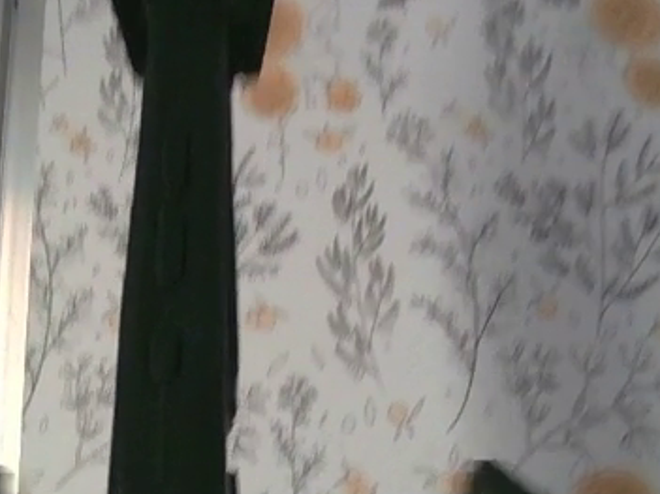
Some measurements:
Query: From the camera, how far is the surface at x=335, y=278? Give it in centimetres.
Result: 39.4 cm.
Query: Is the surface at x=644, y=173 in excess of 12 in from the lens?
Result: Yep.
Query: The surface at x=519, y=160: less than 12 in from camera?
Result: Nope.
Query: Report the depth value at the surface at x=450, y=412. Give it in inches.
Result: 15.0 in.
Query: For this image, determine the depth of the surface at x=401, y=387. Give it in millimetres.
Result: 381 mm.
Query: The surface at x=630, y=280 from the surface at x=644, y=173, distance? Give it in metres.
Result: 0.058 m.
